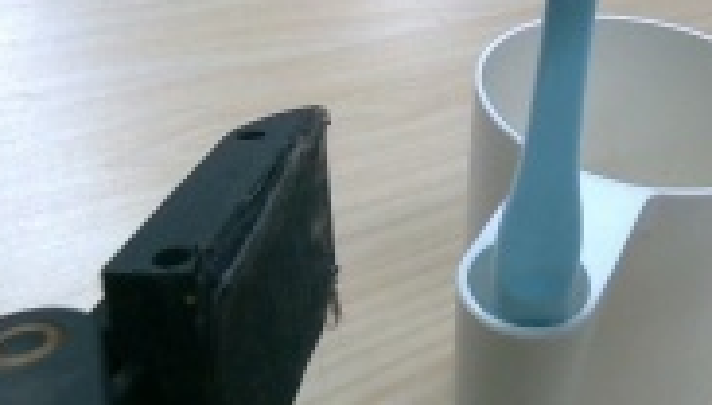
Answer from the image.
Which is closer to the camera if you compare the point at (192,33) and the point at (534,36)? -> The point at (534,36)
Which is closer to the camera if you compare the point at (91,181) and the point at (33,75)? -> The point at (91,181)
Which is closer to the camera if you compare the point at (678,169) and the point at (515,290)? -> The point at (515,290)
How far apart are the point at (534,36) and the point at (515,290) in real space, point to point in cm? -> 10.0 centimeters
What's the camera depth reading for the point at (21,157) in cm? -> 32.8 centimeters
